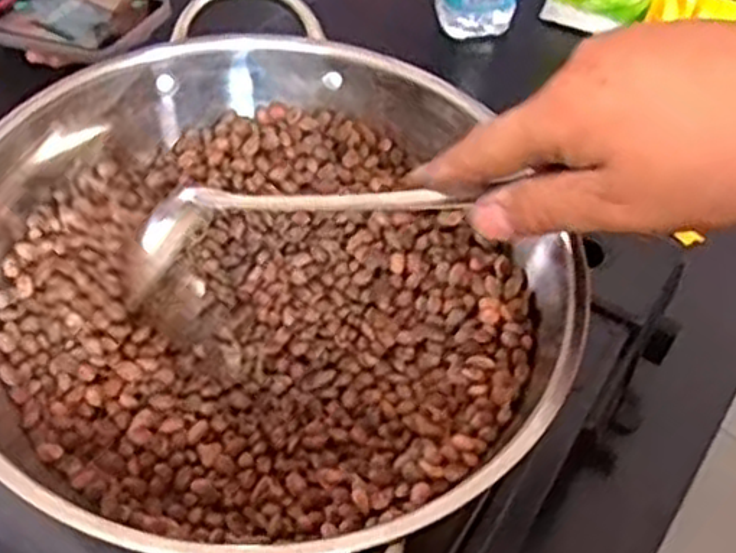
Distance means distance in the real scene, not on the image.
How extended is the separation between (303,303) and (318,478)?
0.313 feet

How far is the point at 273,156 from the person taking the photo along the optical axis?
0.465m

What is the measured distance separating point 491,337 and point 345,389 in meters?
0.068

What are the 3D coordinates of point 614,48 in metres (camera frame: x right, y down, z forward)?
(0.083, -0.076, 0.327)

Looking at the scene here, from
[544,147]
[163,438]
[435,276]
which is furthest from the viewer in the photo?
[435,276]

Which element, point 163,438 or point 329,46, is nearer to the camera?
point 163,438

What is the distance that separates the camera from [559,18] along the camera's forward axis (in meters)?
0.766

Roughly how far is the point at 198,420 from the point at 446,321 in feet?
0.378

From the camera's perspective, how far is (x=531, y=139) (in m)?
0.340

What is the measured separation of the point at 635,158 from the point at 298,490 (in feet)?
0.577

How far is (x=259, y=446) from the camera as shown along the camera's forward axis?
15.10 inches

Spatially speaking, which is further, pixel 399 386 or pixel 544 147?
pixel 399 386

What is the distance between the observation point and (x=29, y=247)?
0.417 metres

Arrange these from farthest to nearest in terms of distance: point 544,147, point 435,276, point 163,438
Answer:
1. point 435,276
2. point 163,438
3. point 544,147

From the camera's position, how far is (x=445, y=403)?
38.4 centimetres

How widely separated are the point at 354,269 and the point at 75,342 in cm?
12.9

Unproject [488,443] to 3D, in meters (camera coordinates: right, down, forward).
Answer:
(0.047, 0.067, 0.367)

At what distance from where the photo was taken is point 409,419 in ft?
1.264

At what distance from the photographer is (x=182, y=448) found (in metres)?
0.379

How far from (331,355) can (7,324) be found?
0.470ft

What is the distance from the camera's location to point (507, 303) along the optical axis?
40.5 centimetres

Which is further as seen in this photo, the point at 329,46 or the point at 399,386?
the point at 329,46

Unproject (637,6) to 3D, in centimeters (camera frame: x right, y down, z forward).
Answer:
(19.7, -19.7, 71.9)
